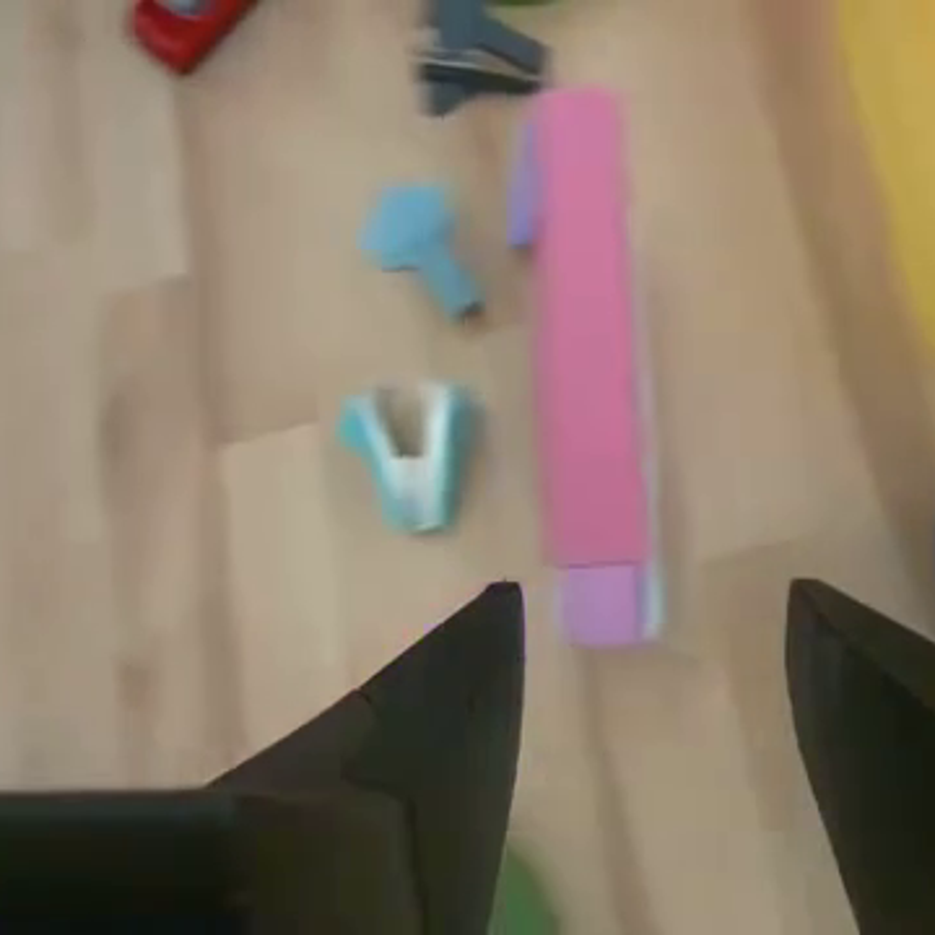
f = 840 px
If I exchange the positions of the light blue stapler remover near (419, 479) and the pink stapler, which way does the light blue stapler remover travel in this photo, right or left? Answer in JSON. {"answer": "right"}
Suppose the pink stapler gets towed away from the light blue stapler remover. Which side of the pink stapler is at the front, right or left? Answer in JSON. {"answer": "right"}
